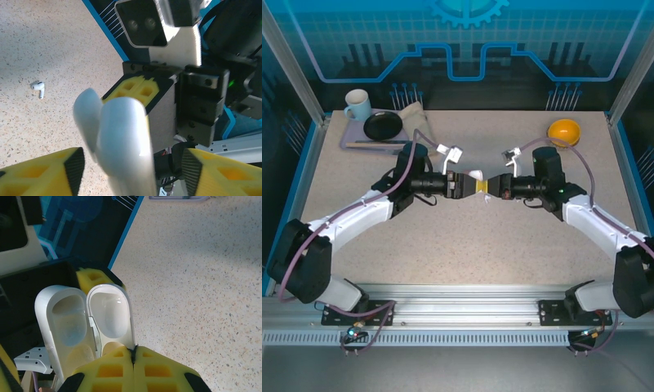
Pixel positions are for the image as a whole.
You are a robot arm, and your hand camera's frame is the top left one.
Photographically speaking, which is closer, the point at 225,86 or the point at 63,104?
the point at 225,86

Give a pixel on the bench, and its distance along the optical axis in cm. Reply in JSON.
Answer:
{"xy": [53, 126], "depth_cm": 30.1}

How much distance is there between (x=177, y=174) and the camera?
417mm

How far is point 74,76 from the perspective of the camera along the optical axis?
39.4cm

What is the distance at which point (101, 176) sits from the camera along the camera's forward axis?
33.7cm

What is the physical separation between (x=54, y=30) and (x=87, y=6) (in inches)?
10.30

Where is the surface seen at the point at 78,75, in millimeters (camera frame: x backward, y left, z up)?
(-405, 135, 57)

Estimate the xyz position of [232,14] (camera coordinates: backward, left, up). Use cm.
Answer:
(-15.3, -9.8, 8.1)

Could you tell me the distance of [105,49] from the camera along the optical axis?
1.836 feet

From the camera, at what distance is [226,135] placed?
27.81 inches

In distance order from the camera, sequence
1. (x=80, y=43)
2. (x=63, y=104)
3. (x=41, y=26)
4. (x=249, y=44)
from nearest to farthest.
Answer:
(x=249, y=44) < (x=63, y=104) < (x=41, y=26) < (x=80, y=43)

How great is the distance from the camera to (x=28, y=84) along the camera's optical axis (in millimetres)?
297

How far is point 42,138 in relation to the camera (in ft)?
0.91

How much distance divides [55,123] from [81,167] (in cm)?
24.6

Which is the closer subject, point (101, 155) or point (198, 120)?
point (101, 155)

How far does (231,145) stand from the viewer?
0.38 metres

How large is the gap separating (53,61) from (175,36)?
1.035ft

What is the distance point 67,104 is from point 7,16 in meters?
0.21
